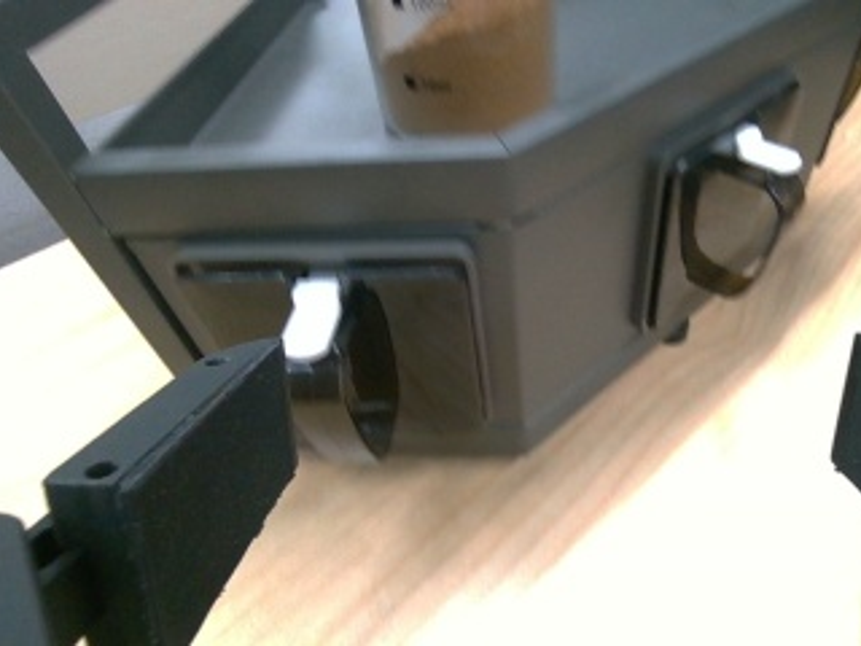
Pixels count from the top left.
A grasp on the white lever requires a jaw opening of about 0.01 metres.
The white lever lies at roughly 0.12 metres from the camera.
